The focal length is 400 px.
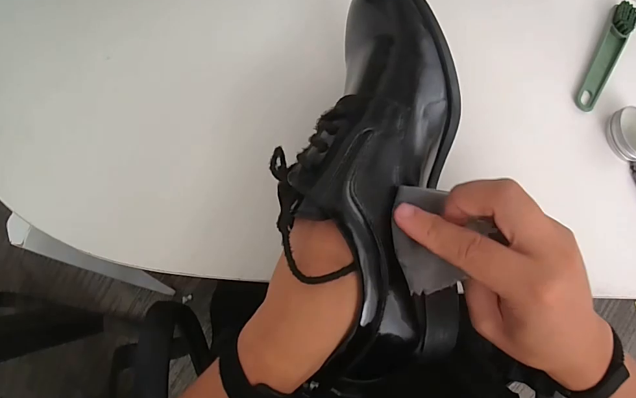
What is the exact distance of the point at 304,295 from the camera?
0.718 ft

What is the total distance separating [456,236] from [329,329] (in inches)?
3.46

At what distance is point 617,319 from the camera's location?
36.73 inches

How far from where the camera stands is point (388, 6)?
25.3 cm

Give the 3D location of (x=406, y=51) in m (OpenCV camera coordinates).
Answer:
(0.054, -0.098, 0.245)

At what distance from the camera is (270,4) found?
1.205 ft

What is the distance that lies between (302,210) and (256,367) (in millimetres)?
96

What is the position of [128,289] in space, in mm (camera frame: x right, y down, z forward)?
(-552, 236, 1029)

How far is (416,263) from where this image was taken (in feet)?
0.679

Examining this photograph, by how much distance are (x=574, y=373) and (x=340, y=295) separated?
15.9 cm

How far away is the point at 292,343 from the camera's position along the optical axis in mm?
216

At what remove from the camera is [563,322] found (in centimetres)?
17.2

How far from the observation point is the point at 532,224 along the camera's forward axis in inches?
7.02

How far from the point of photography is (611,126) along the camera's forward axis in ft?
1.055

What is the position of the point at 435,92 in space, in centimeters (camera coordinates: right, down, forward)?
(7.3, -7.0, 24.0)
